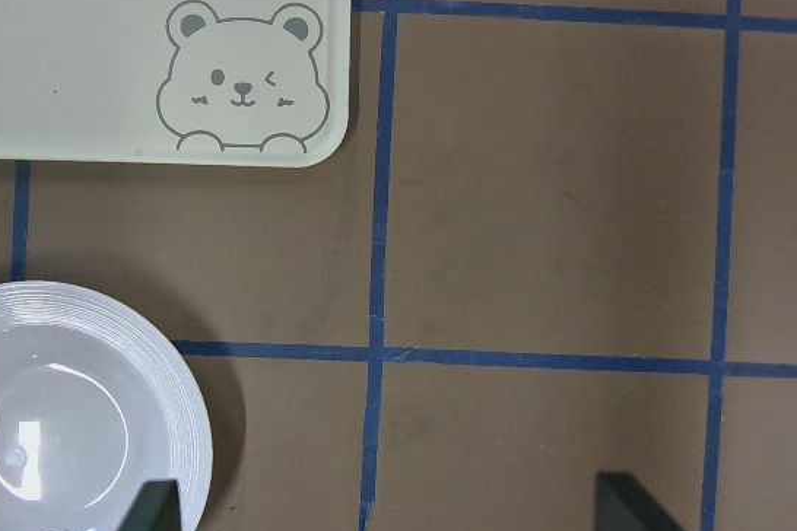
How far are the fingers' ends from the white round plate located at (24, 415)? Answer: 377 mm
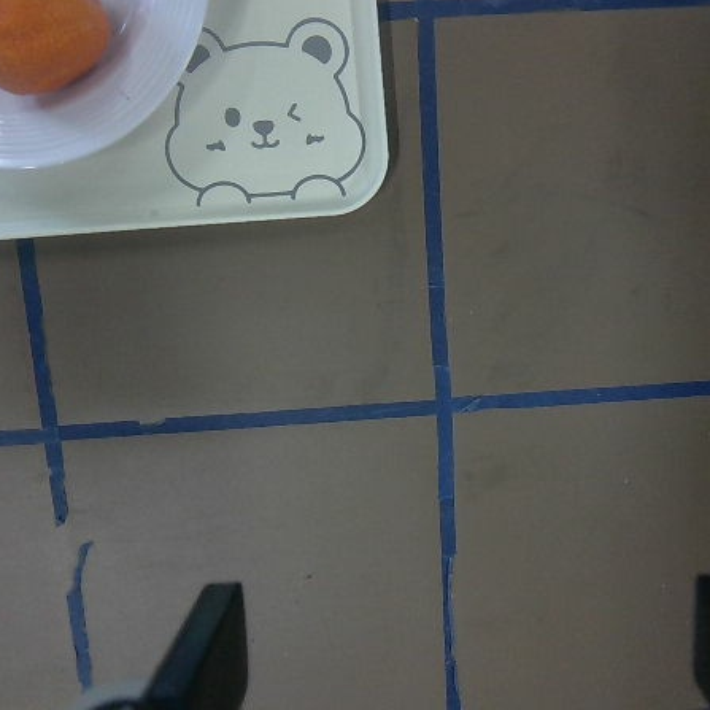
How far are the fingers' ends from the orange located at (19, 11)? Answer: 346 mm
